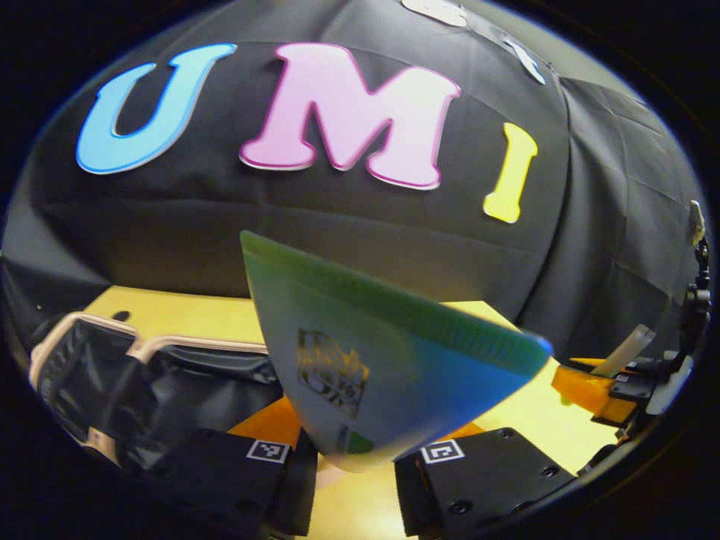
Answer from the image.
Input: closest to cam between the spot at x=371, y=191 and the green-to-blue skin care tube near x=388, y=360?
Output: The green-to-blue skin care tube near x=388, y=360.
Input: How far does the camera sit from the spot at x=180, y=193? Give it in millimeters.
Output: 307 millimeters.
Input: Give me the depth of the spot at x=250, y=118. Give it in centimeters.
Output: 27.4 centimeters.
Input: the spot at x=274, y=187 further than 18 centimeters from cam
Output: Yes.
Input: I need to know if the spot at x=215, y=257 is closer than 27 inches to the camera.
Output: Yes.
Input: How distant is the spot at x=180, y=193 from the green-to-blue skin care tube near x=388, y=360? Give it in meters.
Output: 0.443 meters.
